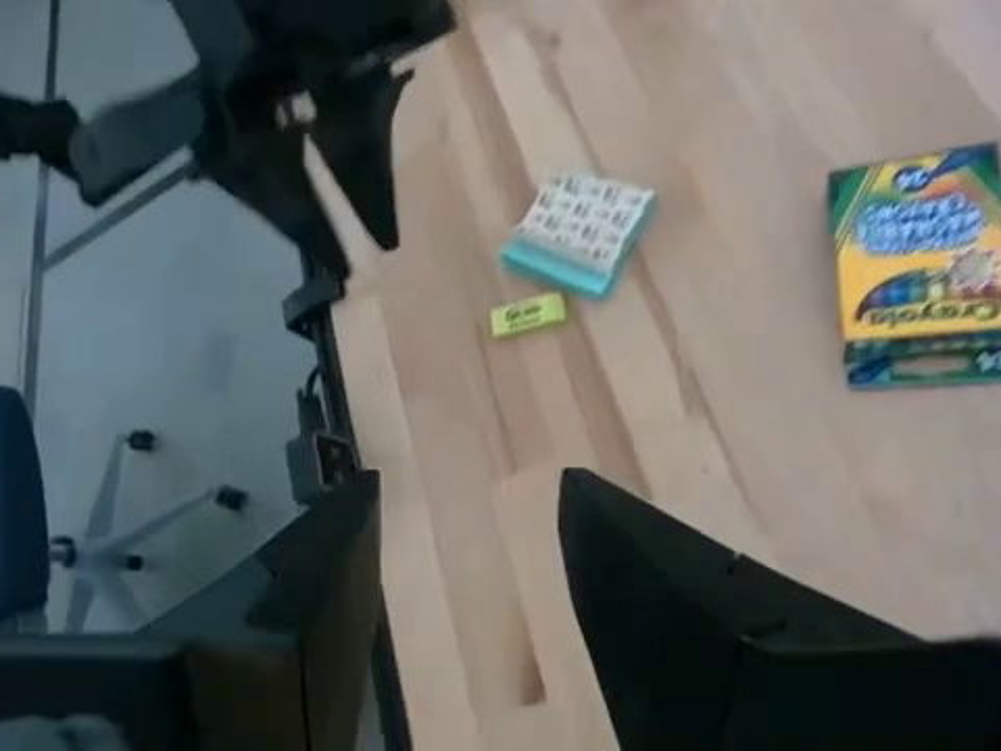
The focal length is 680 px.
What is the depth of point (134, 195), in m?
2.256
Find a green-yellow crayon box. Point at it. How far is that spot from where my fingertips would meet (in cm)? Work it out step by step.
Where the fingertips would meet: at (468, 494), depth: about 10.9 cm
Green-yellow crayon box: at (929, 263), depth: about 32.5 cm
Ahead = object depth - fingertip depth = 32.5 - 10.9 = 21.6 cm
Right of the fingertips: about 24.6 cm
Down from the fingertips: about -7.5 cm
Distance = sqrt(ahead^2 + right^2 + down^2) = sqrt(21.6^2 + 24.6^2 + (-7.5)^2) = 33.6 cm
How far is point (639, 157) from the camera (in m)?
0.448
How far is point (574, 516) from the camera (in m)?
0.098
